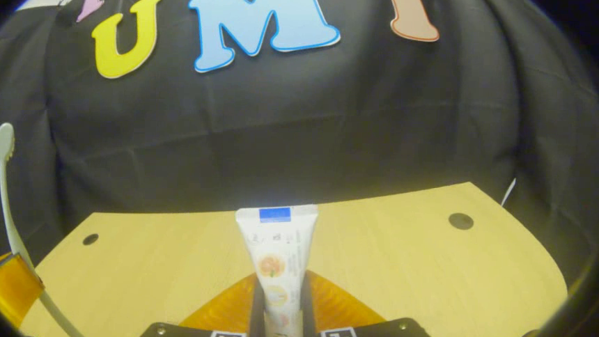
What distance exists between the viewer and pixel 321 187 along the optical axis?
1.796ft

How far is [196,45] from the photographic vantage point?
0.420 m

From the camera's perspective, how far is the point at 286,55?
1.416ft

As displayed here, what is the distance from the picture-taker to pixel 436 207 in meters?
0.407

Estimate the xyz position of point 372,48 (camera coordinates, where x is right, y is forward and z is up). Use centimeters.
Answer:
(16.9, 41.5, 30.3)

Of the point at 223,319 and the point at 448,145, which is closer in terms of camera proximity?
the point at 223,319

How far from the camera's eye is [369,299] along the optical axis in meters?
0.230

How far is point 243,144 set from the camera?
511mm

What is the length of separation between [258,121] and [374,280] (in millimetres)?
421

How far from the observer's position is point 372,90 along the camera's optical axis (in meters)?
0.457

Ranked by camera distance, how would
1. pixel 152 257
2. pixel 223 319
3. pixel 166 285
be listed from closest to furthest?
pixel 223 319
pixel 166 285
pixel 152 257

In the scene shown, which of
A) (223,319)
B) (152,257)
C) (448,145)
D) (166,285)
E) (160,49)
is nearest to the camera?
(223,319)

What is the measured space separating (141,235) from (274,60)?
53.9 centimetres

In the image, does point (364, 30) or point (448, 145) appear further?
point (448, 145)

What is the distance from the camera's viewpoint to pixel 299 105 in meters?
0.475

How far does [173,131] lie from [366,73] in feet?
1.600

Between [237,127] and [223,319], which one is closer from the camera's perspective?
[223,319]

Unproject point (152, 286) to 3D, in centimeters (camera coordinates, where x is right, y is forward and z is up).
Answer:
(-23.1, 25.5, -21.5)

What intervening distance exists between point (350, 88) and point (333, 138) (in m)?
0.137

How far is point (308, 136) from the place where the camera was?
1.646ft

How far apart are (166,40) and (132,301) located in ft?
2.122

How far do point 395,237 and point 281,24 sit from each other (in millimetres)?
531

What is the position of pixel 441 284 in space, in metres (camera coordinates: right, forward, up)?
(0.200, 0.221, -0.174)
